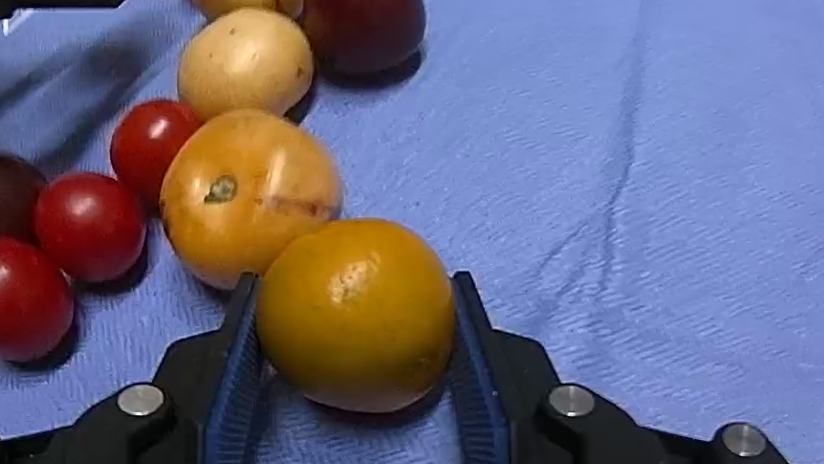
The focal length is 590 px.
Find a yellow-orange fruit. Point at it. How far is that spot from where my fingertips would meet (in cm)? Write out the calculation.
Where the fingertips would meet: pixel (357, 307), depth: about 12.9 cm
Yellow-orange fruit: pixel (356, 315), depth: about 9.8 cm
Ahead = object depth - fingertip depth = 9.8 - 12.9 = -3.1 cm
Right of the fingertips: about 0.0 cm
Down from the fingertips: about -0.7 cm
Total distance = sqrt(ahead^2 + right^2 + down^2) = sqrt((-3.1)^2 + 0.0^2 + (-0.7)^2) = 3.2 cm
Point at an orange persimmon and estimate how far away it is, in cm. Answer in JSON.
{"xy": [250, 197], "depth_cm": 12.8}
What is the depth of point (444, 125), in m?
0.176
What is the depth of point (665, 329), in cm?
12.1
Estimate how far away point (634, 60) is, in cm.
18.4
